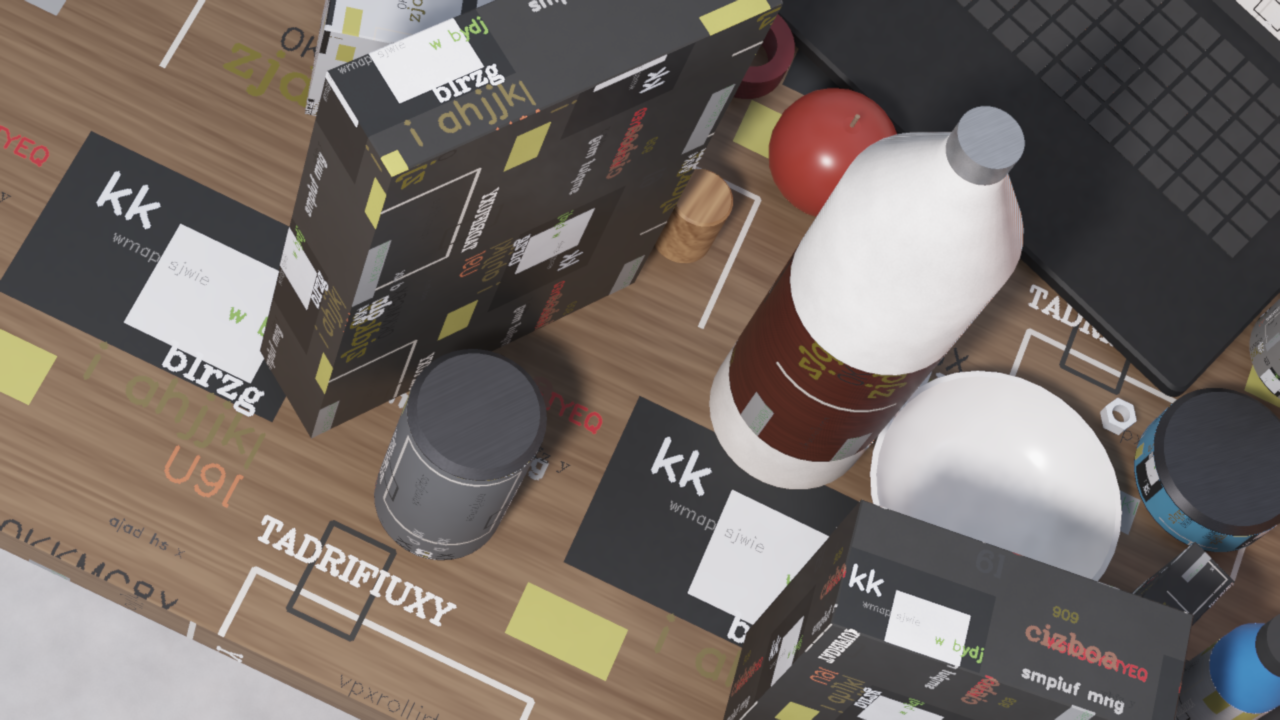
Is the box at x=491, y=183 nearer the camera than point x=362, y=32, or is it the reverse?
[A] point x=362, y=32
[B] the box at x=491, y=183

B

Is point x=780, y=255 nearer the camera than the can at x=459, y=453, or is it the reverse?
[A] point x=780, y=255
[B] the can at x=459, y=453

B

Is the bottle at x=871, y=300 nearer the camera than point x=717, y=423, or is it the reverse?
[A] point x=717, y=423
[B] the bottle at x=871, y=300

B

Is point x=385, y=454 nearer the camera than point x=945, y=640, or is it the reverse?
[A] point x=945, y=640
[B] point x=385, y=454

A

